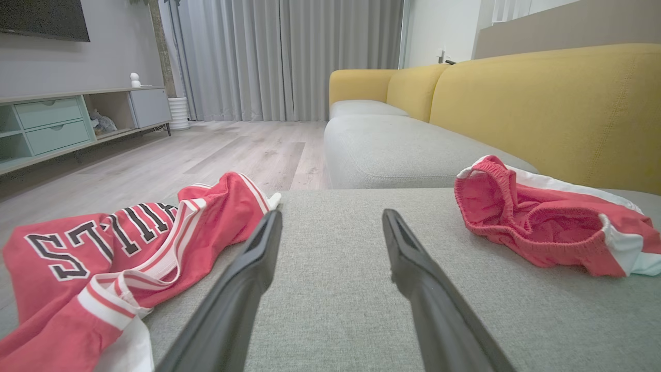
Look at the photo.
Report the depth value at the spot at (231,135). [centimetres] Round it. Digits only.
272

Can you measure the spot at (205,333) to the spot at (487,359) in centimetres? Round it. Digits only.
6

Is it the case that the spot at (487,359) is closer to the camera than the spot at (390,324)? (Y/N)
Y

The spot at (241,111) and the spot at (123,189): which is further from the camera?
spot at (241,111)

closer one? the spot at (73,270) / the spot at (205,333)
spot at (205,333)

